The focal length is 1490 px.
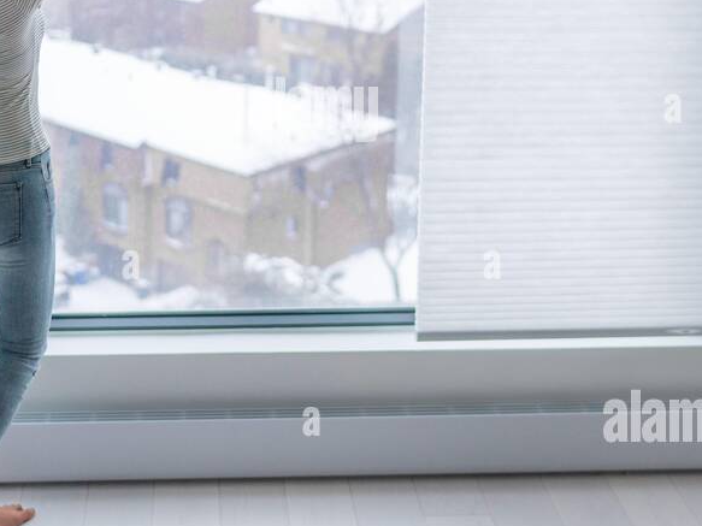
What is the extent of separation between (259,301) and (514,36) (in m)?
1.02

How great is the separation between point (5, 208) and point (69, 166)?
0.76m

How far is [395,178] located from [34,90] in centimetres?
117

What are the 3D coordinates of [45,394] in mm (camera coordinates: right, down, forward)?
(-811, 347, 3964)

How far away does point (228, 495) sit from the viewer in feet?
12.9

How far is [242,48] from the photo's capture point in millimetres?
3946

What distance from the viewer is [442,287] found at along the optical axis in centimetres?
393

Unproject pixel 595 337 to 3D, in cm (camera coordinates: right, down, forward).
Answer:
(66, 20, 406)

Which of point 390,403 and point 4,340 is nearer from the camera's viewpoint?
point 4,340

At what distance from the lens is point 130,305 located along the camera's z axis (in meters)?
4.09

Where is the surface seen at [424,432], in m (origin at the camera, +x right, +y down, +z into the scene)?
(0.20, 0.45, 4.03)

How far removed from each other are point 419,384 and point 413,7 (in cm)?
102

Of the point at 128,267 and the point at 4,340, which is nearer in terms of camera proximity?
the point at 4,340

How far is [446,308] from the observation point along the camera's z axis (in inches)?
155

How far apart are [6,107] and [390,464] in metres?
1.48

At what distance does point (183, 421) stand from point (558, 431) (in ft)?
3.30

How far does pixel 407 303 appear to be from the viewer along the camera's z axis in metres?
4.18

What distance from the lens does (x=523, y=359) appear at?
160 inches

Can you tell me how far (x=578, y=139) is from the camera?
3869mm

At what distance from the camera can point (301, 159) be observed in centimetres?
403
